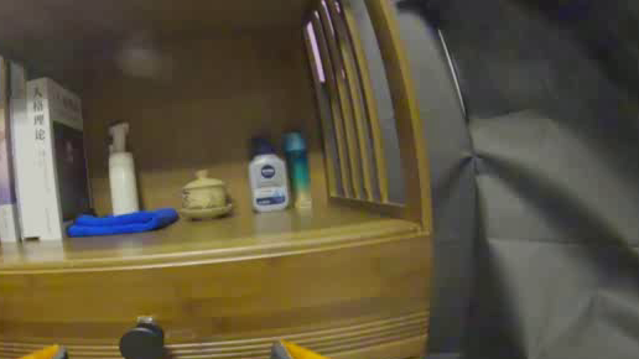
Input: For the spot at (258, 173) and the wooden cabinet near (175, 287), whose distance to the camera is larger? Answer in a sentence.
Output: That would be the spot at (258, 173).
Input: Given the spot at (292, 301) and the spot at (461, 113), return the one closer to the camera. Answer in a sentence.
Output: That would be the spot at (292, 301).
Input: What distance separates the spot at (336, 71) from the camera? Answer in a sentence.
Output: The camera is 57.0 centimetres from the spot at (336, 71).
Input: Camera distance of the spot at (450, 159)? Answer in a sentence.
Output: I'd estimate 100.3 centimetres.
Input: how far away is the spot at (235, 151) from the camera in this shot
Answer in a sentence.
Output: The depth is 68.6 centimetres.
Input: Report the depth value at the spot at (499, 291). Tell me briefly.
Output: Depth: 90.7 centimetres.
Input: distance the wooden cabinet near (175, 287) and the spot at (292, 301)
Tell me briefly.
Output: About 10.4 centimetres.
